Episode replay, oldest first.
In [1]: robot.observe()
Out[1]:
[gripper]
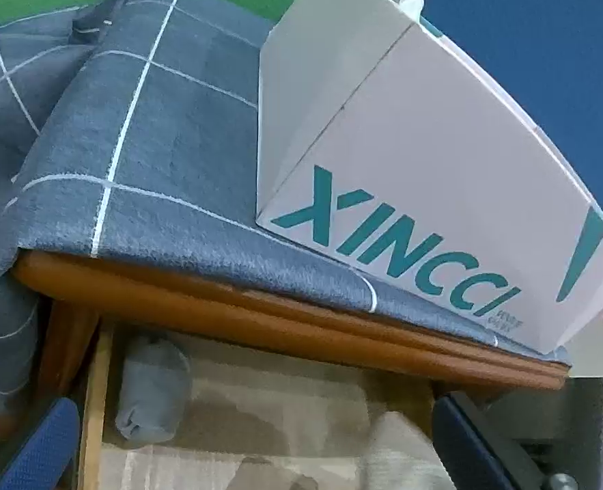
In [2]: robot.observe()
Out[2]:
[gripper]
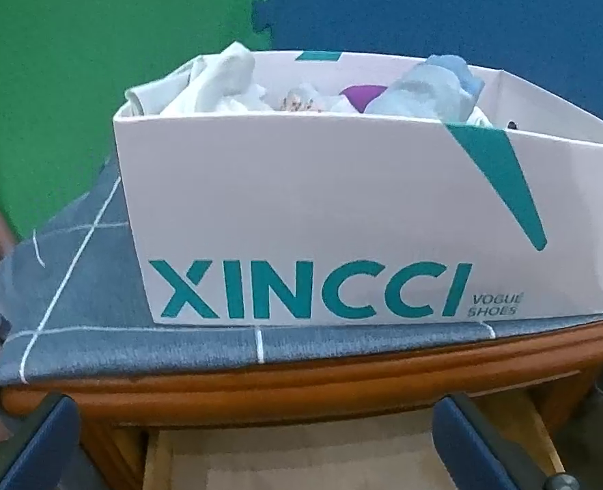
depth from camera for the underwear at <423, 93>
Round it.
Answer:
0.25 metres.
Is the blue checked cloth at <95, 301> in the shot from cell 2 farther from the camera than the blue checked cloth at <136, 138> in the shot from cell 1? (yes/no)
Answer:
Yes.
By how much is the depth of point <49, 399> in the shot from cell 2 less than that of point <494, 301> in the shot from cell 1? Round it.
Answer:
0.16 metres.
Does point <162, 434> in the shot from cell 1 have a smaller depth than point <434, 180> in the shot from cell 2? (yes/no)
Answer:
No.
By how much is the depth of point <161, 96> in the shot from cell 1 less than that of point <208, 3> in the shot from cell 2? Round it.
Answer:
0.26 metres.
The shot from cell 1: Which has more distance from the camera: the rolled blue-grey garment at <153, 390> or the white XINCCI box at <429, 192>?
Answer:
The rolled blue-grey garment.
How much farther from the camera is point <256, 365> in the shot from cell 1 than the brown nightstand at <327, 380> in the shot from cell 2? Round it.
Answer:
0.22 metres.
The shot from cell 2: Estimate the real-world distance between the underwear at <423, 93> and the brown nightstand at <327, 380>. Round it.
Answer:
0.18 metres.
